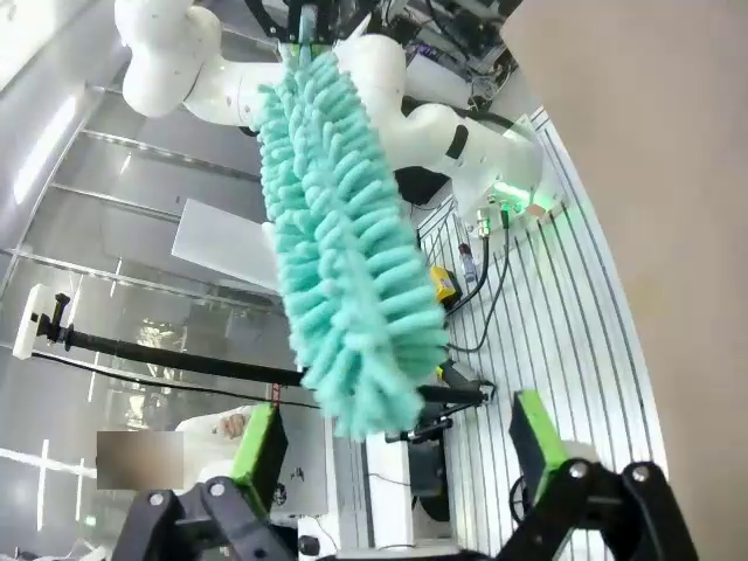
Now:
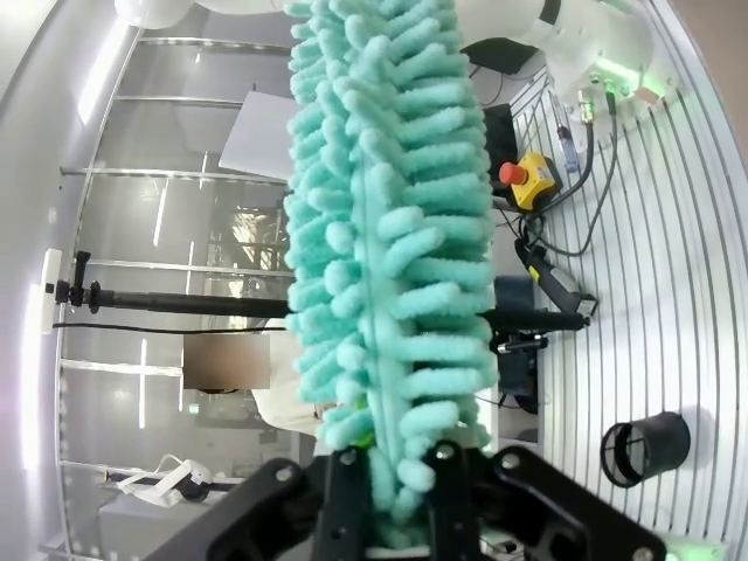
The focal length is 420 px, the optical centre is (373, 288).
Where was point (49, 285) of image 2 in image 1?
[34, 315]
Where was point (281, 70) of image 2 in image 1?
[202, 186]
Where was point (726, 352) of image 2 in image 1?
[613, 406]
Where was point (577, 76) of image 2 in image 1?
[478, 198]
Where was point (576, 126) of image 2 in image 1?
[475, 242]
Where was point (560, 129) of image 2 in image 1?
[461, 245]
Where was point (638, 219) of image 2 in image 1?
[528, 313]
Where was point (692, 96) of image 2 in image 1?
[574, 206]
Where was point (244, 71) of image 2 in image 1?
[171, 182]
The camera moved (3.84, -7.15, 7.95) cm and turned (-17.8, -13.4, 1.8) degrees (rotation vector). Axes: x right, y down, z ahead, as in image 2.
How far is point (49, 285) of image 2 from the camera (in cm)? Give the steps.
Match in image 1: (34, 315)
Lens distortion: too large to triangulate
Depth by eye ≈ 30.1 cm
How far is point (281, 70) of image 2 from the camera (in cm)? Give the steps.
Match in image 1: (202, 186)
Lens distortion: too large to triangulate
Depth by eye ≈ 297.1 cm
